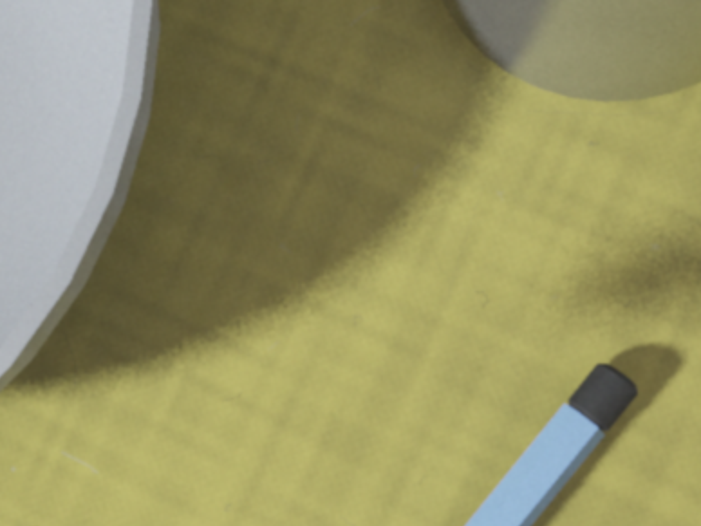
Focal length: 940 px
<question>Work out whether point (71, 277) or point (91, 373) is the more distant one.</question>
<answer>My answer is point (91, 373).</answer>
<question>What depth would a depth sensor at the camera report for point (355, 385)?</question>
<answer>About 18.1 centimetres from the camera.</answer>
<question>What distance separates point (344, 190) from the camera?</question>
<answer>Looks like 18.6 centimetres.</answer>
<question>Give the depth of point (253, 46) relative to the camera.</question>
<answer>Roughly 19.2 centimetres.</answer>
<question>how far away is point (253, 46) from point (355, 385)</question>
<answer>My estimate is 7.2 centimetres.</answer>
